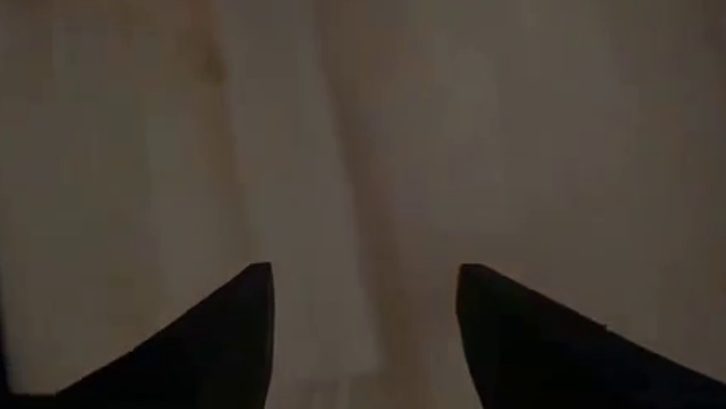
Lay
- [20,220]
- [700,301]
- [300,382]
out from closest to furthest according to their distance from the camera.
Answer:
[700,301] → [300,382] → [20,220]

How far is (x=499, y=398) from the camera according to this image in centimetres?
8.9

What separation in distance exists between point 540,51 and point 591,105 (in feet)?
0.085

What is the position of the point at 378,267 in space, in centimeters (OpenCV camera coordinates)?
(0.6, 2.4, 20.6)

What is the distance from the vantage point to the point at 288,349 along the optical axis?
214mm

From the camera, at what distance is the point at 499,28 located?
197mm

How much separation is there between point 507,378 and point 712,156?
13.4 cm

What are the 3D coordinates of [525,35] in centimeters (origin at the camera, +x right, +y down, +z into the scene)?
(5.8, -6.1, 19.4)

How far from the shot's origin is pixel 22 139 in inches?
10.15

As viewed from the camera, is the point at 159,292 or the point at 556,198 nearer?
the point at 556,198

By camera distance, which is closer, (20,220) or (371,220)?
(371,220)

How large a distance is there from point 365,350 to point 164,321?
93 mm

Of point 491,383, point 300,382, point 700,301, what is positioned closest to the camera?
point 491,383

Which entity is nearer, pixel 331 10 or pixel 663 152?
pixel 663 152

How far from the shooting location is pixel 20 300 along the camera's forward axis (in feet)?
0.834

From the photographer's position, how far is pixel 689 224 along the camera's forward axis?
179 millimetres

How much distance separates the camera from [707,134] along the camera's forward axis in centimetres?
17.8

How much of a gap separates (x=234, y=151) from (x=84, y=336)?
0.381 feet

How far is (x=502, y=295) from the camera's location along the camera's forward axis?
0.090 metres

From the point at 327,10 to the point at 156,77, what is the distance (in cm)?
8.6

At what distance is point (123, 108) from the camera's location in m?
0.241

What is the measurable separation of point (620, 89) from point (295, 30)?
0.125 m

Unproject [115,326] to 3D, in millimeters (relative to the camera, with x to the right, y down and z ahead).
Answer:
(-115, 56, 238)
